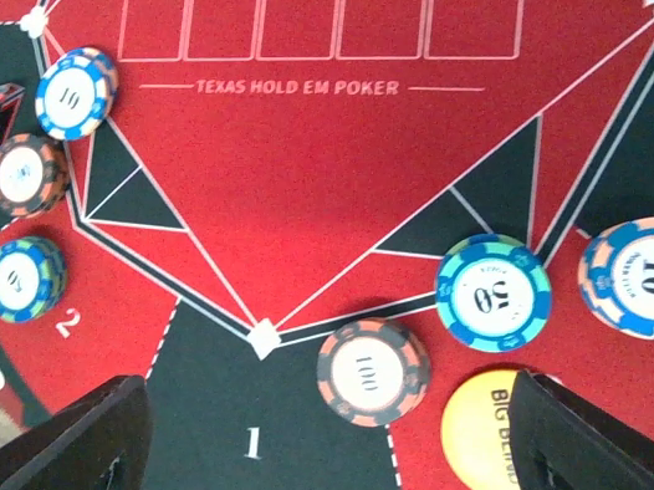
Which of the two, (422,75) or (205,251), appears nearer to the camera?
(422,75)

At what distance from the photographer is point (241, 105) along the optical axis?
0.216 meters

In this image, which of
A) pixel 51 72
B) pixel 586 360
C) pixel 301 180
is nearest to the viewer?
pixel 586 360

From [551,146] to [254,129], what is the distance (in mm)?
122

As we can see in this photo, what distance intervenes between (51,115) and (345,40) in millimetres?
144

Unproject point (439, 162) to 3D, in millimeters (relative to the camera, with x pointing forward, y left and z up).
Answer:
(193, -45, 33)

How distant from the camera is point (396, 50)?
0.649 ft

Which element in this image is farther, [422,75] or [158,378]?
[158,378]

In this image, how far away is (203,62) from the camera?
22.1cm

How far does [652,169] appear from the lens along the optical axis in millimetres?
173

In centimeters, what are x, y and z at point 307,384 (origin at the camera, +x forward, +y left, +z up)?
(20.7, 0.8, -5.9)

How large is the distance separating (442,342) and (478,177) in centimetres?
6.6

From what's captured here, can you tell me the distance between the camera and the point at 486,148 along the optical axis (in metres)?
0.188

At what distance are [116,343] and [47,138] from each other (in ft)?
0.358

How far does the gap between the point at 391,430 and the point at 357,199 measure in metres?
0.095

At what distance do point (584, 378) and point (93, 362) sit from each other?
8.48 inches

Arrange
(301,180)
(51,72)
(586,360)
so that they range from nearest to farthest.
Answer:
(586,360) < (301,180) < (51,72)

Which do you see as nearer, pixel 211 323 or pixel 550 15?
pixel 550 15

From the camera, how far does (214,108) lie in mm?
219

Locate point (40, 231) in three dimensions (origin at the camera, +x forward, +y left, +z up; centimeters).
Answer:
(24.5, 14.7, 0.7)

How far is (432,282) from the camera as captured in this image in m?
0.193

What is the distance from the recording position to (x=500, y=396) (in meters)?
0.182

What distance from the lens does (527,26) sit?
18.5cm
